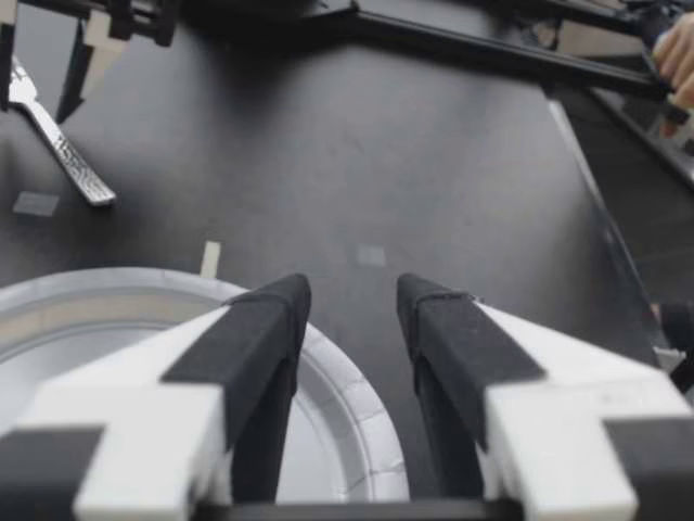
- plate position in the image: column 347, row 380
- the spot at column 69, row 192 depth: 44.0 centimetres
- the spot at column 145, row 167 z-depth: 47.4 centimetres
